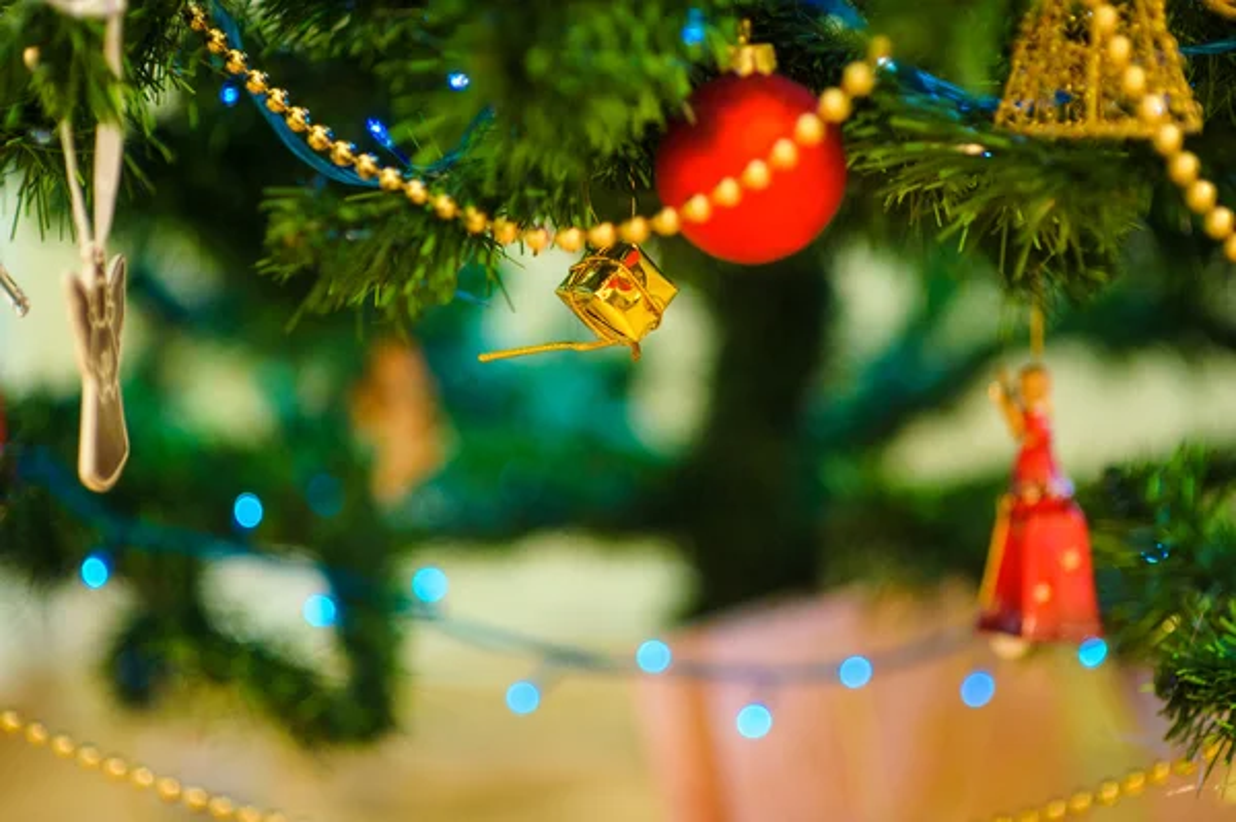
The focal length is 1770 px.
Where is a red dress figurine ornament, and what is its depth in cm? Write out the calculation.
Pixel: (1037, 532)
Edge pixels: (1026, 367), (1045, 641)
Apparent size = √((1045 - 1026)² + (641 - 367)²) = 275 px
Physical size ≈ 10.0 cm
Depth = focal length · physical size / apparent size = 1770 · 10.0 / 275 = 64.4 cm
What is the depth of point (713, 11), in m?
0.508
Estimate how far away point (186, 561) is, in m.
0.852
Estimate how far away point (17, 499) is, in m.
0.807
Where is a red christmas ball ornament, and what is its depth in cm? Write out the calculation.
Pixel: (730, 153)
Edge pixels: (713, 81), (790, 254)
Apparent size = √((790 - 713)² + (254 - 81)²) = 189 px
Physical size ≈ 5.7 cm
Depth = focal length · physical size / apparent size = 1770 · 5.7 / 189 = 53.4 cm
